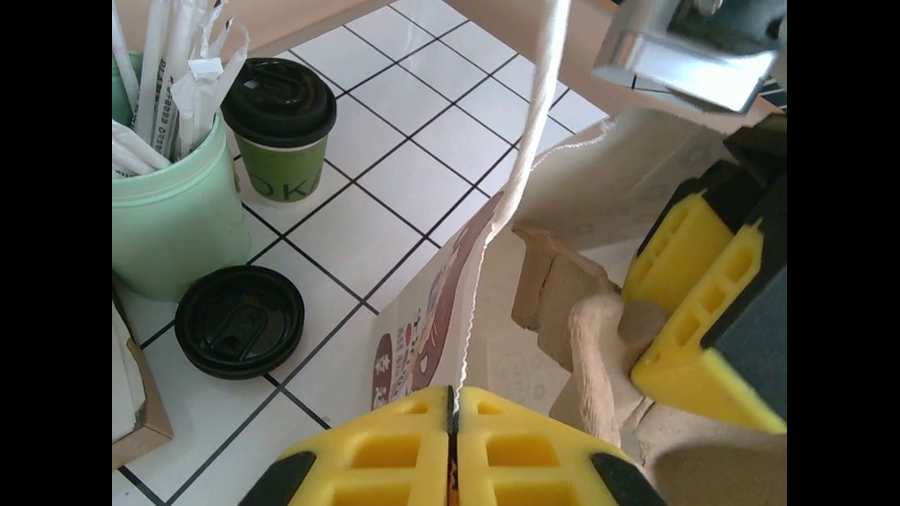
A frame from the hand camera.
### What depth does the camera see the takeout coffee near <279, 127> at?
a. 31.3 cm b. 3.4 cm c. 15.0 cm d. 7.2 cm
a.

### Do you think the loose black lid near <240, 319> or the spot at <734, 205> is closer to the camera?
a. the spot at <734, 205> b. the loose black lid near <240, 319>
a.

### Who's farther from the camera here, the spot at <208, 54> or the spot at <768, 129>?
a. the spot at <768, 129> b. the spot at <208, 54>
b.

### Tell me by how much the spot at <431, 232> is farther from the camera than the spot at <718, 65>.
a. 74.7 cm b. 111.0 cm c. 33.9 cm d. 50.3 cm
c.

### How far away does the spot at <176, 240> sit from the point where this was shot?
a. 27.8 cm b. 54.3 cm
a.

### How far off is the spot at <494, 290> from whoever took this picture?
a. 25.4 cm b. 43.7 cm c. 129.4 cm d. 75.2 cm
a.

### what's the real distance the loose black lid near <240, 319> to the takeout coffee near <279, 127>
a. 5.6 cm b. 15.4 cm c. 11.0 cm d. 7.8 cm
b.

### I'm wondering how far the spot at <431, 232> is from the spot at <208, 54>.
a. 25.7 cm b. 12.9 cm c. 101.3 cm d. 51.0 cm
a.

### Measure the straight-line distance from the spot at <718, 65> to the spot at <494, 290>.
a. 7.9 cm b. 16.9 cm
b.

